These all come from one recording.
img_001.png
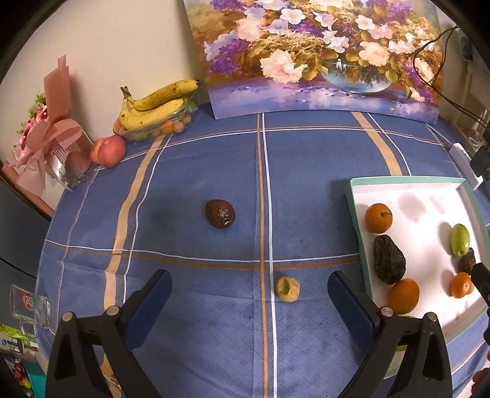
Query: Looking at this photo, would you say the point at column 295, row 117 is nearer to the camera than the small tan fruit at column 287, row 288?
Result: No
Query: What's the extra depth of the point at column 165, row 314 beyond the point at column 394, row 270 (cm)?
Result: The point at column 165, row 314 sits 4.7 centimeters further back.
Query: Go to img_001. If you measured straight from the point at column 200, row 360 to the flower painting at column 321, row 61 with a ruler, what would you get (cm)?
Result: Just about 48.7 centimeters.
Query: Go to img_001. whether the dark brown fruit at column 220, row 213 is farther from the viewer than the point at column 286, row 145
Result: No
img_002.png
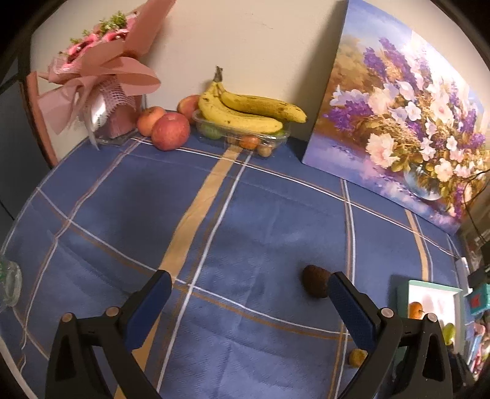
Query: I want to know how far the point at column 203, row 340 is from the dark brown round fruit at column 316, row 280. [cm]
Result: About 13.8 centimeters apart.
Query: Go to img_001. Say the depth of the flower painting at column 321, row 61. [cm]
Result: That's 24.1 centimeters.
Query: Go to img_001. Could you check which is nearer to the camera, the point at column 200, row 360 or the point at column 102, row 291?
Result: The point at column 200, row 360, it seems.
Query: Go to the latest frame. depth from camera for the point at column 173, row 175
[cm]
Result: Roughly 28.1 centimeters from the viewpoint.
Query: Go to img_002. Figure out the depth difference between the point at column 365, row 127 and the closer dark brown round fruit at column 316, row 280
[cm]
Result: 8.0 centimeters farther.
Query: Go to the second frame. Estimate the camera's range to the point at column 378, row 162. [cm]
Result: Depth: 30.2 centimeters.
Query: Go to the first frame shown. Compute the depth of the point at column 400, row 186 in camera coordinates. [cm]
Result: I'd say 19.7 centimeters.
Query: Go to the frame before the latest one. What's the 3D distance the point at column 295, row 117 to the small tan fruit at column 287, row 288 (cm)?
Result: 30.2 centimeters
